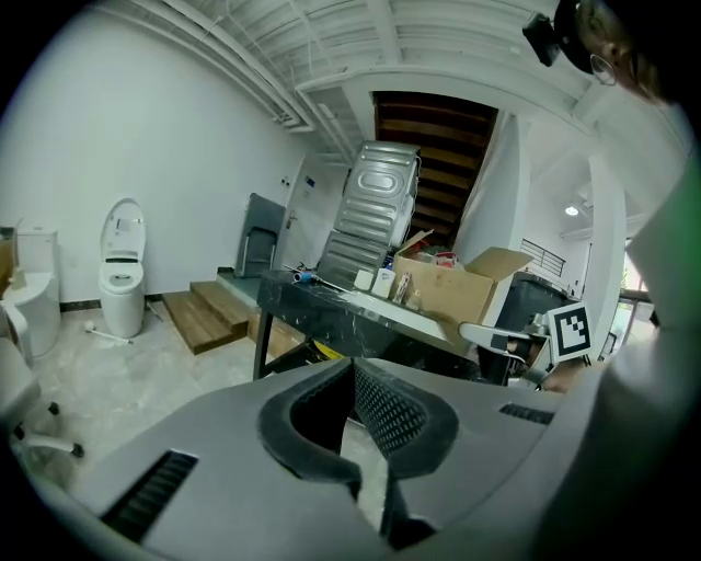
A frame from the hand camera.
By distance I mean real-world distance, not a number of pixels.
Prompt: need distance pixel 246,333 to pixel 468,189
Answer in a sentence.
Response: A straight line from pixel 246,333 to pixel 468,189 would be 3.12 m long.

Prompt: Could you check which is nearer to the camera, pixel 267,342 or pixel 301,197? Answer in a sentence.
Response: Of pixel 267,342 and pixel 301,197, the lower depth value goes to pixel 267,342.

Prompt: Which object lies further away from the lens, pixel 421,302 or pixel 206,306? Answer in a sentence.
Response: In terms of distance to the camera, between pixel 421,302 and pixel 206,306 the larger belongs to pixel 206,306.

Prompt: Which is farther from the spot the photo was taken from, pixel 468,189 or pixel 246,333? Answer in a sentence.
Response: Of the two, pixel 468,189 and pixel 246,333, the farther is pixel 468,189.

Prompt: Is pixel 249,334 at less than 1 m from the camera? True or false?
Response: False

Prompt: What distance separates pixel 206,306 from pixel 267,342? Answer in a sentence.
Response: Between pixel 206,306 and pixel 267,342, the distance is 1.34 m.

